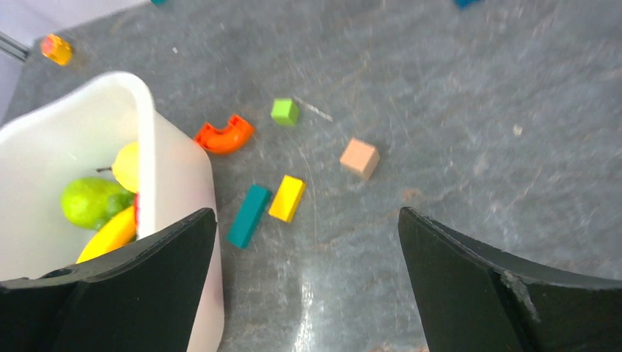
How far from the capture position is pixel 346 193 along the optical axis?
35.8 cm

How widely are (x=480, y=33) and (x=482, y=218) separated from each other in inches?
8.59

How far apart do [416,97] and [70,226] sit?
0.504m

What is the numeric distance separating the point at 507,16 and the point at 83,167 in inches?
22.81

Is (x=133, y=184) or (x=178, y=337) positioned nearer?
(x=178, y=337)

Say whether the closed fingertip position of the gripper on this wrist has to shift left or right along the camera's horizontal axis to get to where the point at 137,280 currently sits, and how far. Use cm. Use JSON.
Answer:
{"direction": "left", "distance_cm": 4.3}

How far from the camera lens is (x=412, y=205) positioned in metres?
0.329

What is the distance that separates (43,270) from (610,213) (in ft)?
2.052

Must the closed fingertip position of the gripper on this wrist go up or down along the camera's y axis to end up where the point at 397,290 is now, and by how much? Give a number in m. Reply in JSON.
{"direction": "down", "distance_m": 0.093}

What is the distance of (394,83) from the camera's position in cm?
38.2

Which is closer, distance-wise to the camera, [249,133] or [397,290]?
[397,290]

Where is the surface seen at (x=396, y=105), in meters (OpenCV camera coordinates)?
(0.102, -0.085, 0.372)

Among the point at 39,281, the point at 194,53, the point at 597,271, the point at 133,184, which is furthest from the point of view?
the point at 194,53

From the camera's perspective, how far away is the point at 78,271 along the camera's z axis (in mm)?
75

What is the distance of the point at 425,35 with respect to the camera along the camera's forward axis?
1.274 feet

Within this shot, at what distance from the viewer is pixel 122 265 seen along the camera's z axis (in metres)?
0.080

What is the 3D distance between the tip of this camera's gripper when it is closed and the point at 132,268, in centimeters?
8.3

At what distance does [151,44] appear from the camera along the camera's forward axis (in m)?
0.583

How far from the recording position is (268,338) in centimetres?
33.7

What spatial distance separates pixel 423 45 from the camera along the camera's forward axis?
1.260 feet

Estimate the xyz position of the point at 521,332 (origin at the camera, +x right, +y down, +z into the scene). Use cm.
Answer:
(4.3, 3.2, 6.4)

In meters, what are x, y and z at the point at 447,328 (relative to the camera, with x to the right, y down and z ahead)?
(0.043, 0.047, 0.098)

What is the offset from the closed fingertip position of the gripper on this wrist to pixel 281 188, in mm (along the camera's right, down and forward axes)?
(-32, -4, 226)

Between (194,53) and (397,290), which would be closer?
(397,290)

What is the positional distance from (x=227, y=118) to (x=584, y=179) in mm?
416

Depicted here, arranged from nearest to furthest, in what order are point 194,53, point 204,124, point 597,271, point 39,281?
point 39,281
point 597,271
point 204,124
point 194,53

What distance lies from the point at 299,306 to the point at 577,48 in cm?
39.4
